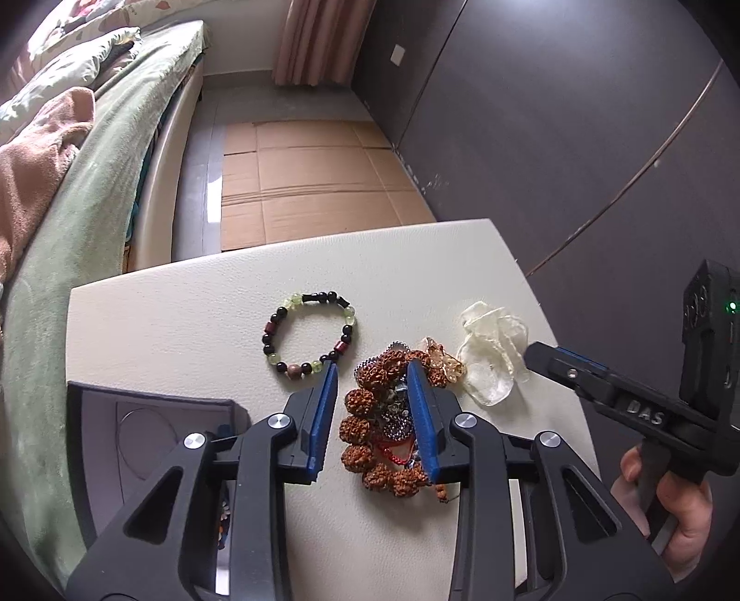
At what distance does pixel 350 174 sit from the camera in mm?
951

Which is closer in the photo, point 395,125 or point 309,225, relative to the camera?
point 309,225

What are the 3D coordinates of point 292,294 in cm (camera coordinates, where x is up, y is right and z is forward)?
(0.2, -5.7, 20.5)

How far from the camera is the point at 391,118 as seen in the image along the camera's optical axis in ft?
3.468

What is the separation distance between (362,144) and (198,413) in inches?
46.59

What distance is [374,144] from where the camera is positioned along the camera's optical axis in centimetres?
108.5

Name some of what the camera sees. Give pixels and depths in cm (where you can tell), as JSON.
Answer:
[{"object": "brown rough-bead bracelet", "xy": [359, 428]}, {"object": "crumpled clear plastic bag", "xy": [493, 354]}, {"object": "dark wall", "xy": [555, 116], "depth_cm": 44.6}, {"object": "dark open jewelry box", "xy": [139, 426]}, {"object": "black-and-green bead bracelet", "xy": [308, 338]}, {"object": "cream table", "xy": [185, 324], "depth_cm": 17.0}]

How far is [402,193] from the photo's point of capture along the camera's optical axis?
0.974 m

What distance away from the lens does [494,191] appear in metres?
0.690

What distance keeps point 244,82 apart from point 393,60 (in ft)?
2.634

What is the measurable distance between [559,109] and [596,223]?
275mm

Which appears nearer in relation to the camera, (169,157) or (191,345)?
(191,345)

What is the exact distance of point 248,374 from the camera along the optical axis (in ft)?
0.559

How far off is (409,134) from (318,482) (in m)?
1.134

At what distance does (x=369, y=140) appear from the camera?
109.4cm

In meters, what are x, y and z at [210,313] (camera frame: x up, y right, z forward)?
(-0.012, -0.114, 0.180)

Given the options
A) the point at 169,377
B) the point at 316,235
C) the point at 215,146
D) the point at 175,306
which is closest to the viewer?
the point at 169,377

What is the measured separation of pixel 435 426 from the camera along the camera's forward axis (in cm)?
7.4
